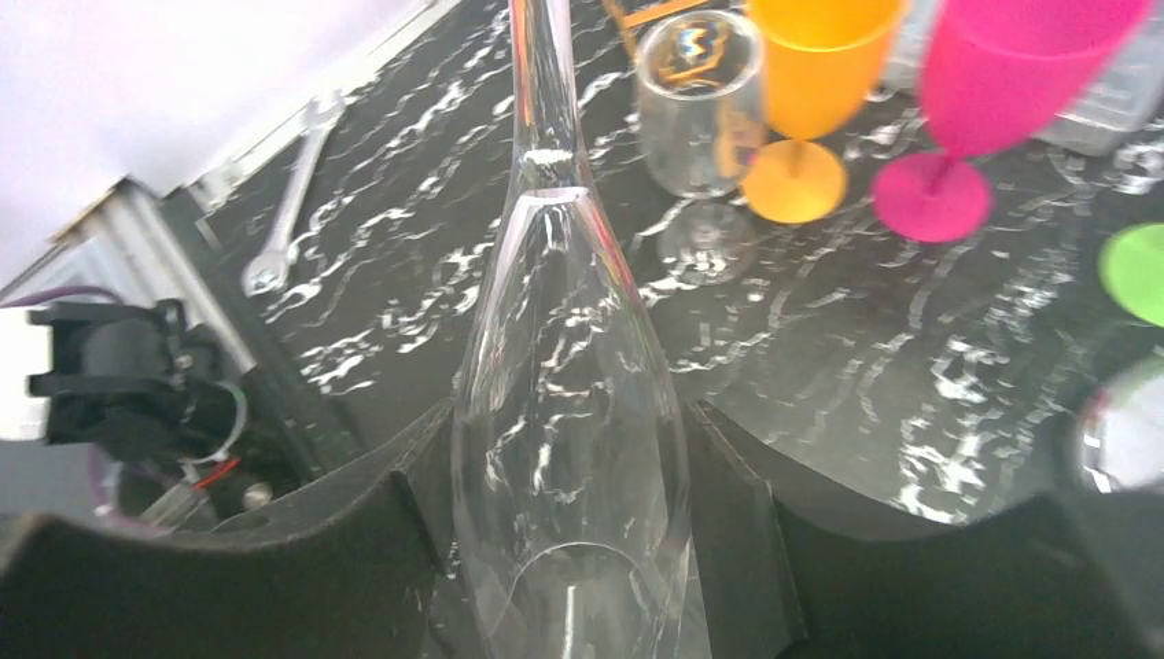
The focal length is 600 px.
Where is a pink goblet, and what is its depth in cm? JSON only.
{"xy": [1032, 62], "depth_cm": 26.2}
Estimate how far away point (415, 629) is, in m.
0.101
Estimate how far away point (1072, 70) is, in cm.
26.3
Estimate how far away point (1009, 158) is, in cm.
42.0
